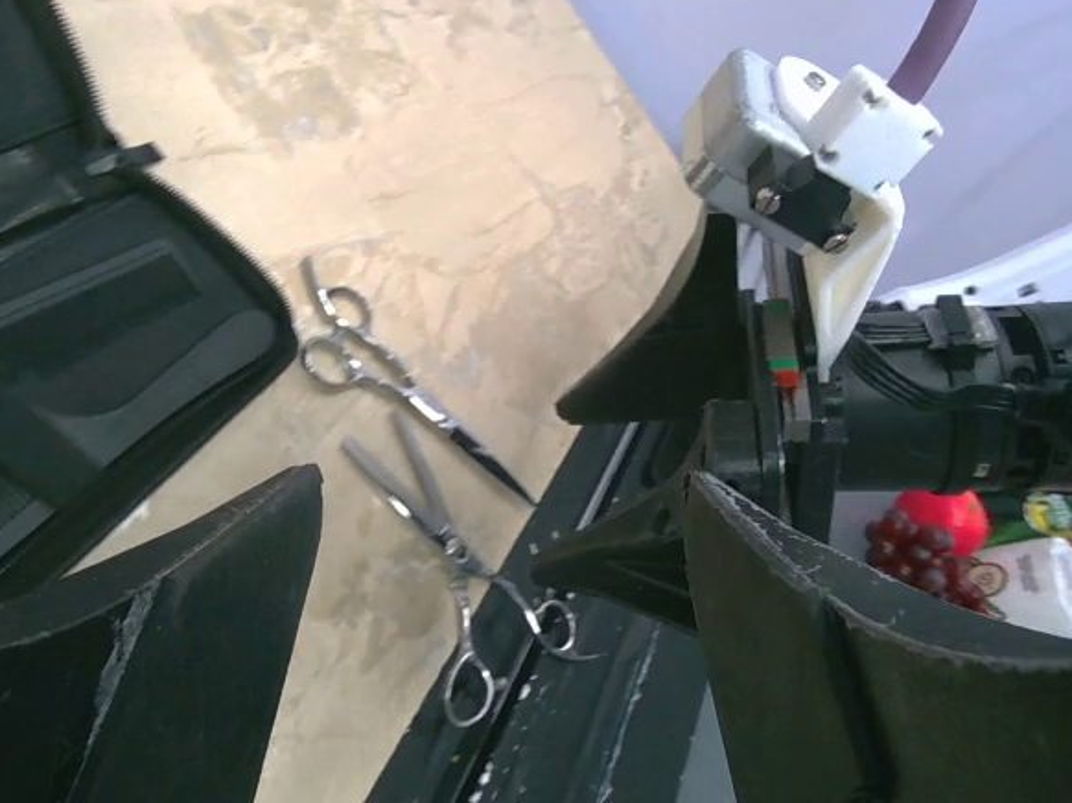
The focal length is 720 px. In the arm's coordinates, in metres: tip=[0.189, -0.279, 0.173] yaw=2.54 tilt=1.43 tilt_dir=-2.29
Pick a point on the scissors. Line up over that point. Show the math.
Scissors: at (349, 334)
Where the gripper would land: (215, 612)
Gap right in the image ~ 0.033 m
Gap up in the image ~ 0.132 m
Image right, in the arm's axes = (cos(yaw), sin(yaw)) = (cos(2.54), sin(2.54)) = (-0.824, 0.566)
Image up, in the arm's axes = (-sin(yaw), cos(yaw)) = (-0.566, -0.824)
Move = gap right * image right + gap up * image up = 0.033 * (-0.824, 0.566) + 0.132 * (-0.566, -0.824) = (-0.102, -0.090) m
New position = tip + move = (0.189, -0.279) + (-0.102, -0.090) = (0.087, -0.369) m
Distance to move = sqrt((-0.102)**2 + (-0.090)**2) = 0.136 m
Lined up before moving (within 0.02 m)? 0.136 >= 0.02, so no
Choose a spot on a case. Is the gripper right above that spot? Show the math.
Case: at (107, 325)
Where the gripper would land: (215, 612)
Gap right in the image ~ -0.063 m
Gap up in the image ~ 0.089 m
Image right, in the arm's axes = (cos(yaw), sin(yaw)) = (cos(2.54), sin(2.54)) = (-0.824, 0.566)
Image up, in the arm's axes = (-sin(yaw), cos(yaw)) = (-0.566, -0.824)
Move = gap right * image right + gap up * image up = -0.063 * (-0.824, 0.566) + 0.089 * (-0.566, -0.824) = (0.002, -0.109) m
New position = tip + move = (0.189, -0.279) + (0.002, -0.109) = (0.191, -0.388) m
Distance to move = sqrt(0.002**2 + (-0.109)**2) = 0.109 m
Lined up (within 0.02 m)? 0.109 >= 0.02, so no
